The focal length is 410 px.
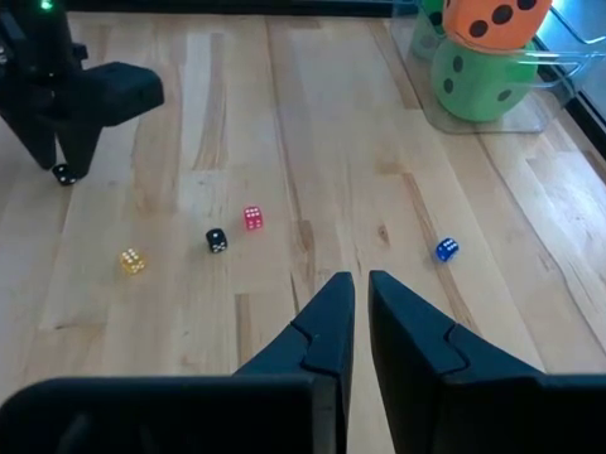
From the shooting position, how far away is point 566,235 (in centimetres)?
36.4

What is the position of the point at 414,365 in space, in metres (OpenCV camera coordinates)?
(0.019, 0.023, 0.068)

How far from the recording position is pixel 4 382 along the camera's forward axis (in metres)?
0.268

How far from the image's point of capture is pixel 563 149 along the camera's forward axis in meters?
0.435

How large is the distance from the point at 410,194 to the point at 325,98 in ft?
0.511

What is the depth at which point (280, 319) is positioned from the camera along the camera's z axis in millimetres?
303

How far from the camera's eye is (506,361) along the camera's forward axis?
0.198 ft

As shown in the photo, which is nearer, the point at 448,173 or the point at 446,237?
the point at 446,237

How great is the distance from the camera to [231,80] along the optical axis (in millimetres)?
467

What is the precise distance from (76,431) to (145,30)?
1.863 ft

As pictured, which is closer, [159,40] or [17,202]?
[17,202]

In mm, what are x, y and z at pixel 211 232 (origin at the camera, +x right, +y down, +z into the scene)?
(-71, 4, 329)

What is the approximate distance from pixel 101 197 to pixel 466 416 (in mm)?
365

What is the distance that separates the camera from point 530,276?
33.6 centimetres

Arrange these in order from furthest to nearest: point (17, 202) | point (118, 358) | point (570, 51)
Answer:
point (570, 51) → point (17, 202) → point (118, 358)

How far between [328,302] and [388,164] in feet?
1.104

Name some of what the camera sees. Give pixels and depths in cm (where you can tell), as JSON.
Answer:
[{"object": "clear tray", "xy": [566, 63]}, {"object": "blue die", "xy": [445, 250], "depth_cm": 33.4}, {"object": "pink die", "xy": [254, 217], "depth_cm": 34.6}]

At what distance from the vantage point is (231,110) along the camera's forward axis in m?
0.436
